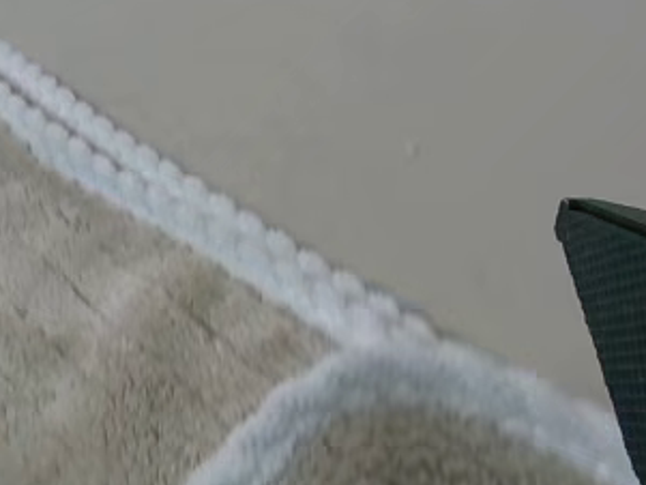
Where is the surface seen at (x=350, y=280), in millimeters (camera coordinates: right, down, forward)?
(5, 7, 168)

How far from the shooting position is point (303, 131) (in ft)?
0.648

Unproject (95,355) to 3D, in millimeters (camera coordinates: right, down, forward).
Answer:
(-44, 22, 164)

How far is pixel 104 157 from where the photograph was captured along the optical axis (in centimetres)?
20.2

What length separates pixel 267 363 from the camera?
15.6 cm

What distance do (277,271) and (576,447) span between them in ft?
0.205

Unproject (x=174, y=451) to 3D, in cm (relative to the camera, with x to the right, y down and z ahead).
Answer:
(-2.6, 3.6, 14.7)

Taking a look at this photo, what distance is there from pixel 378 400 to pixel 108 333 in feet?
0.184

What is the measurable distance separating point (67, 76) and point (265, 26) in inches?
2.24

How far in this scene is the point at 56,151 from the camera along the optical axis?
0.677 ft

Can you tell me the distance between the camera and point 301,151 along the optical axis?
193 millimetres

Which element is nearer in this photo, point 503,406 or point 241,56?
point 503,406

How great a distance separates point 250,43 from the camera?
0.724 ft

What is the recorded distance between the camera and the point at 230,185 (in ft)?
0.626

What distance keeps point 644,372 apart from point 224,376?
8.1 centimetres

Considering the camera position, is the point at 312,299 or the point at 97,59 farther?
the point at 97,59

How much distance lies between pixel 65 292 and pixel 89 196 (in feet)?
0.093

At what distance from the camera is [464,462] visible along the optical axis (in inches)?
5.32

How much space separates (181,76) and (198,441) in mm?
106

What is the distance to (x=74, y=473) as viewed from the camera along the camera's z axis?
149 mm
